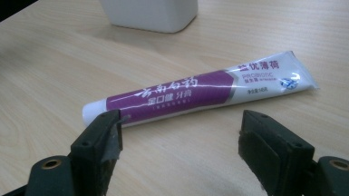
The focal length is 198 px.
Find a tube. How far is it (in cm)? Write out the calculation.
Position in the image: (198, 91)
Opposite edges: (82, 114), (305, 69)
Apparent size = √((305 − 82)² + (114 − 69)²) = 227 px
Actual size ≈ 19.6 cm
Depth = focal length × actual size ÷ apparent size = 198 × 19.6 ÷ 227 = 17.1 cm
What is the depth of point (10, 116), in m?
0.241
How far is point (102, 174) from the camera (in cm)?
7.3
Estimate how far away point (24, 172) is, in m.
0.184
